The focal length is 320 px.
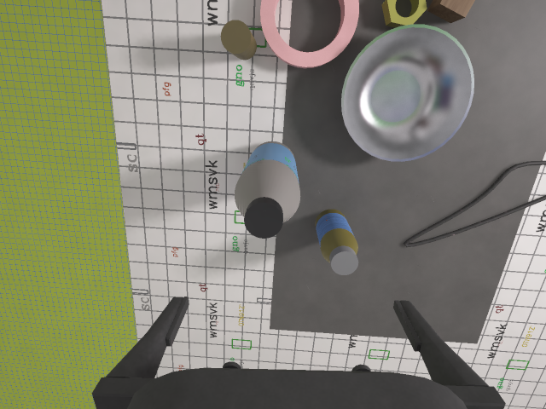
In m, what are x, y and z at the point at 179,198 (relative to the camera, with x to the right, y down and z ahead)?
(-0.132, -0.009, 0.446)

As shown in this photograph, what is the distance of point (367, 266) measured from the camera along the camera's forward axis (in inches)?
18.63

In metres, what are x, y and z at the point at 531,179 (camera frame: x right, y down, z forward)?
(0.343, -0.033, 0.420)

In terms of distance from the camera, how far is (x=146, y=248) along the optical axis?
47.5cm

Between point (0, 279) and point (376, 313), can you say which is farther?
point (0, 279)

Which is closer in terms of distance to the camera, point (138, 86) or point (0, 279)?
point (138, 86)

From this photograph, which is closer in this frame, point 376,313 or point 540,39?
point 540,39

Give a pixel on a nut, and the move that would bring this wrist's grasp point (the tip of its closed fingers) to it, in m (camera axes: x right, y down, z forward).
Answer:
(398, 20), offset (0.130, -0.242, 0.209)

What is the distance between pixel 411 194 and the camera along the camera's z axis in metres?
0.43

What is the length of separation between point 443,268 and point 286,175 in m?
0.33

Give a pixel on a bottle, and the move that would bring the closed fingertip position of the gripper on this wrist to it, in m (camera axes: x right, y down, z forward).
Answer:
(268, 188), offset (-0.011, -0.055, 0.128)

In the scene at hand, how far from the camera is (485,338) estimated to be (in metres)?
0.51

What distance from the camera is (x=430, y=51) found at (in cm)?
35.5

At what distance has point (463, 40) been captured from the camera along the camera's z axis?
367mm

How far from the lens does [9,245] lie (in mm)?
1186

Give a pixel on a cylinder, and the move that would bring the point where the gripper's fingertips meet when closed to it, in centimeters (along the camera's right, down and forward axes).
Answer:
(238, 39), offset (-4.2, -20.5, 17.7)

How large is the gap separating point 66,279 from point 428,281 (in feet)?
4.24

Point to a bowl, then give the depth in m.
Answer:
(408, 93), 0.385 m

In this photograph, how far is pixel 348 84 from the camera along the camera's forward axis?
1.174 ft

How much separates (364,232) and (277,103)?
0.22m

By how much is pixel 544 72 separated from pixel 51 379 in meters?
1.92
